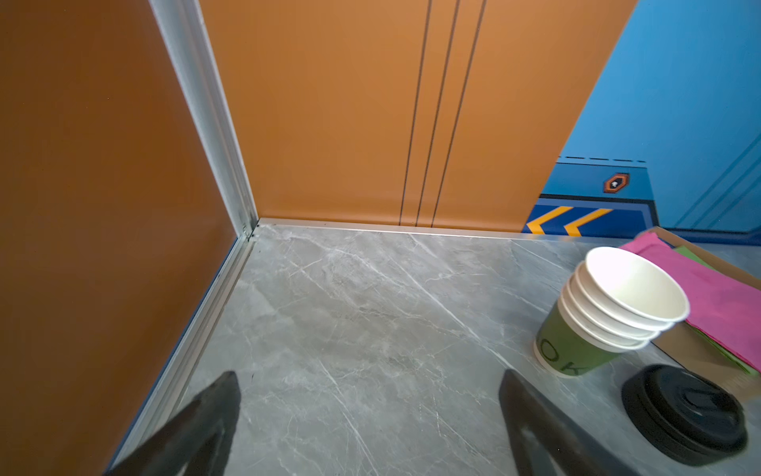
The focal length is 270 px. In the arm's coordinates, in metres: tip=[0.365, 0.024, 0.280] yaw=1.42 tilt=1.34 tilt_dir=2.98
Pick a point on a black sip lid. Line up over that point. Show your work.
Black sip lid: pixel (688, 417)
Going straight down, the gripper lands: below the image
Gap right in the image: about 0.352 m
Gap up in the image: about 0.060 m
Image right, in the arm's axes = (cos(yaw), sin(yaw)) = (cos(1.42), sin(1.42)) = (0.150, 0.989)
Image up, in the arm's axes = (-sin(yaw), cos(yaw)) = (-0.989, 0.150)
Move = gap right * image right + gap up * image up = 0.352 * (0.150, 0.989) + 0.060 * (-0.989, 0.150) = (-0.007, 0.357) m
Goal = tip + move = (0.365, 0.024) + (-0.007, 0.357) = (0.358, 0.381) m
Distance to move = sqrt((-0.007)^2 + 0.357^2) = 0.357 m
Lined up before moving (within 0.02 m)? 0.357 >= 0.02, so no
